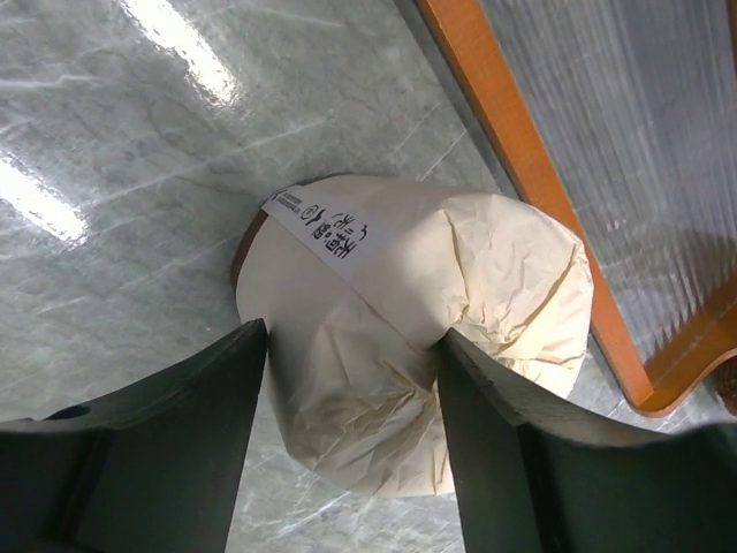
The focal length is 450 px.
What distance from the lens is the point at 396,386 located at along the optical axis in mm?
128

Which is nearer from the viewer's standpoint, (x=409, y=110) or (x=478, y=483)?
(x=478, y=483)

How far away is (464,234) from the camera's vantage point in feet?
0.417

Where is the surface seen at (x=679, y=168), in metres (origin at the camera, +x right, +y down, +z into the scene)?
(0.225, -0.080, 0.321)

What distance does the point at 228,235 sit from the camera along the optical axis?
21.0 cm

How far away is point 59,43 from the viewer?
0.159m

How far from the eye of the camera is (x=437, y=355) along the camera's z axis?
134mm

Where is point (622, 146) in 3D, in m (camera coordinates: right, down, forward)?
(0.166, -0.086, 0.289)

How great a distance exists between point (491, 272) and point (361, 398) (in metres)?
0.052

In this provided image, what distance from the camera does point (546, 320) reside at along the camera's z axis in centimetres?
14.7

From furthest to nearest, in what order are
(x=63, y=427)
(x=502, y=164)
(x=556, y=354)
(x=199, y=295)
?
(x=502, y=164), (x=199, y=295), (x=556, y=354), (x=63, y=427)

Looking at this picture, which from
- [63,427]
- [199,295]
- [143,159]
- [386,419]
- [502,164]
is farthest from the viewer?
[502,164]

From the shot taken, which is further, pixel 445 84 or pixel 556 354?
pixel 445 84

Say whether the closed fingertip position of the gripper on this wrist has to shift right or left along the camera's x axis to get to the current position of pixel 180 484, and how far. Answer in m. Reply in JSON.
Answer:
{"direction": "left", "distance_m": 0.029}

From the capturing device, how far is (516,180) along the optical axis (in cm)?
24.1

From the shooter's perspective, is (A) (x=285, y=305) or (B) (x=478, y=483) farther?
(A) (x=285, y=305)

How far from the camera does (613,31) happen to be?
0.253 metres

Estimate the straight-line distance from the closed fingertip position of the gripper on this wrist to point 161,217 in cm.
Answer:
10.5

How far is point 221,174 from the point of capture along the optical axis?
0.651 ft

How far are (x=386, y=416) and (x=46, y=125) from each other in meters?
0.163

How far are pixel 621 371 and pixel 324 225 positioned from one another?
0.998 feet

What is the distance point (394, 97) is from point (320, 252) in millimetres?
112

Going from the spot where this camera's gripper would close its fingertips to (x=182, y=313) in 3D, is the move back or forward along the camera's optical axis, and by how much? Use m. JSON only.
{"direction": "forward", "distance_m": 0.065}

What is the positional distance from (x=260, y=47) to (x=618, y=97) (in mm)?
217

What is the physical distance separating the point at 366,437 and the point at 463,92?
0.178 metres

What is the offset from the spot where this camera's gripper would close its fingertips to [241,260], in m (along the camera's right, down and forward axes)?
(-0.051, -0.026, 0.055)

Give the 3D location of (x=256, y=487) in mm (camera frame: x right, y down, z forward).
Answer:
(-67, 127, 273)
